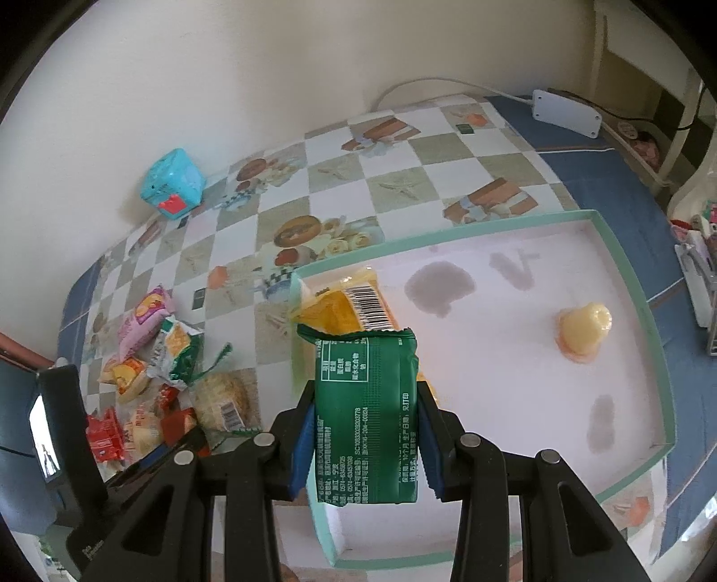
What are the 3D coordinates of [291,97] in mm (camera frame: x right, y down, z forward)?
(-104, -312, 293)

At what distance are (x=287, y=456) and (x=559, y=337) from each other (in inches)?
8.13

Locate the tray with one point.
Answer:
(628, 286)

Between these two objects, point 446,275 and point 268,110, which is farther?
point 268,110

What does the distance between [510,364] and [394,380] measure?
0.125 m

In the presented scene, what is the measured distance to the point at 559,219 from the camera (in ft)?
0.624

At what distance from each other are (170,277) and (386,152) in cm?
32.2

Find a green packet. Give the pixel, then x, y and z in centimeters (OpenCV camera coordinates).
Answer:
(365, 425), at (0.1, 4.1, 9.7)

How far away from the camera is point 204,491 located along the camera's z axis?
0.060 metres

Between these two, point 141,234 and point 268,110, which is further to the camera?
point 141,234

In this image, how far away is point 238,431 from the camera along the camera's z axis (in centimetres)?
19.5

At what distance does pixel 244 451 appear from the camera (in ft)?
0.226

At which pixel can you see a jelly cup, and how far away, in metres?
[582, 329], 0.150 metres

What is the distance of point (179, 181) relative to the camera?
294mm

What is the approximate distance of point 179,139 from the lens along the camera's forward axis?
0.290 meters

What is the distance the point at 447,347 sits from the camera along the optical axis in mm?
196

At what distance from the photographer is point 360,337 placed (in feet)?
0.356

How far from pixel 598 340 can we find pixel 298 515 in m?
0.261

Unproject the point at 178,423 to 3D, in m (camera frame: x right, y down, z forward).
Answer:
(-0.168, 0.098, 0.195)

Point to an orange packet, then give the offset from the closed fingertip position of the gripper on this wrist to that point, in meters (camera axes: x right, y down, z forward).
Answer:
[340, 308], offset (-0.016, -0.041, 0.045)

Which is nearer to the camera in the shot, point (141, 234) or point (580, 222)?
point (580, 222)
